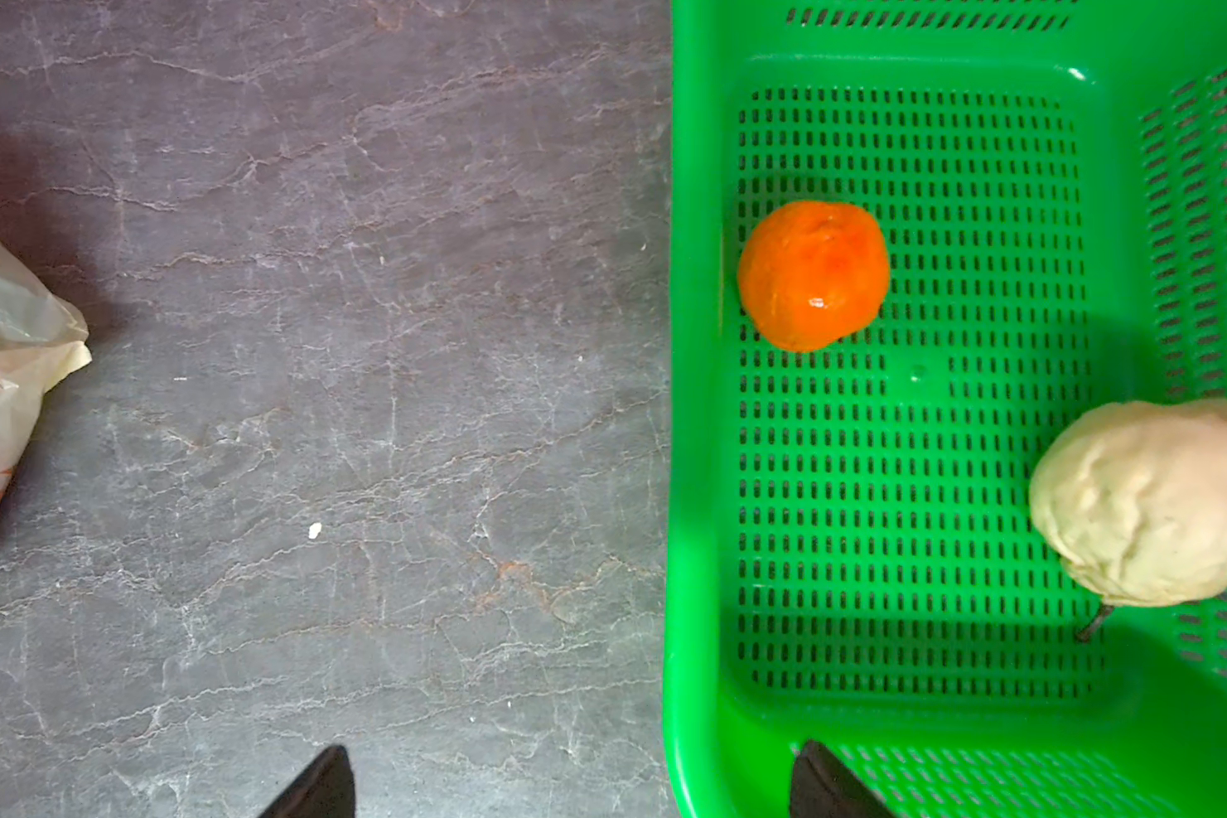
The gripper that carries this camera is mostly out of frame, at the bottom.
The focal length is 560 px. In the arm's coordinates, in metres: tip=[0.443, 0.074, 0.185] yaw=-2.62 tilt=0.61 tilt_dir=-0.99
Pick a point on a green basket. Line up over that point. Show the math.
Green basket: pixel (1102, 149)
Where the gripper would land: (574, 633)
Offset right in the picture ~ 0.262 m
Offset up in the picture ~ 0.219 m
Picture right, in the arm's axes = (cos(yaw), sin(yaw)) = (cos(-2.62), sin(-2.62)) = (-0.867, -0.498)
Picture up, in the arm's axes = (-sin(yaw), cos(yaw)) = (0.498, -0.867)
Move = offset right * picture right + offset up * picture up = 0.262 * (-0.867, -0.498) + 0.219 * (0.498, -0.867) = (-0.118, -0.320) m
Goal = tip + move = (0.443, 0.074) + (-0.118, -0.320) = (0.325, -0.246) m
Length of the move = sqrt((-0.118)**2 + (-0.320)**2) = 0.341 m
Lined up already (within 0.02 m)? 0.341 >= 0.02, so no
